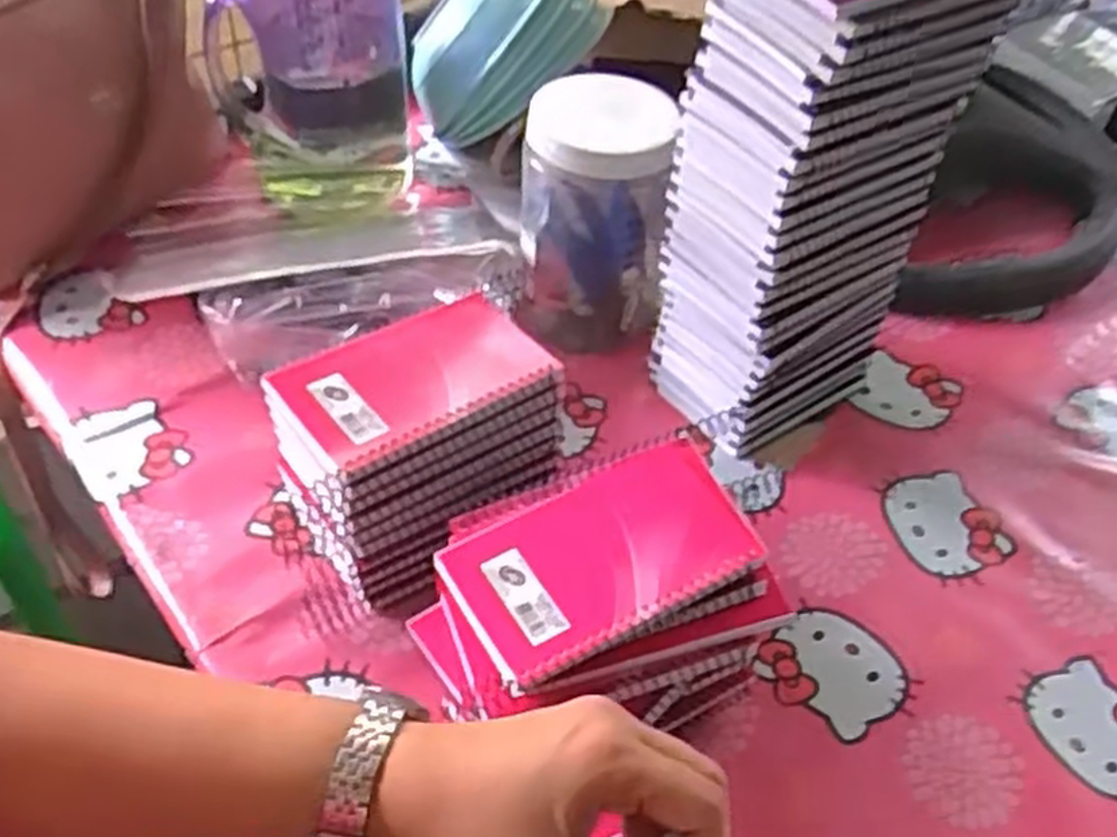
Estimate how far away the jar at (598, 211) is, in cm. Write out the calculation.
Edges: (604, 72), (572, 352)
Real span ≈ 19.2 cm
Apparent span = √((604 - 572)² + (352 - 72)²) = 282 px
Focal length ≈ 1000 px
Depth = focal length · real span / apparent span = 1000 · 19.2 / 282 = 68.1 cm
